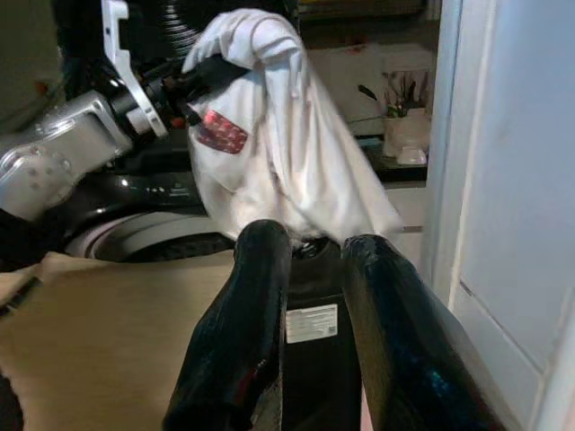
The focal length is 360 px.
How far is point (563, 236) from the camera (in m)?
0.21
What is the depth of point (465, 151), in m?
0.30
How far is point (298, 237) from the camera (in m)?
0.42
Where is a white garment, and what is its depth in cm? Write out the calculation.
Pixel: (269, 153)
Opposite edges: (197, 186), (336, 108)
Size in the image = sqrt((336 - 197)**2 + (186 - 108)**2) = 159 px
Physical size ~ 16.9 cm
Depth = focal length * physical size / size in the image = 360 * 16.9 / 159 = 38.3 cm
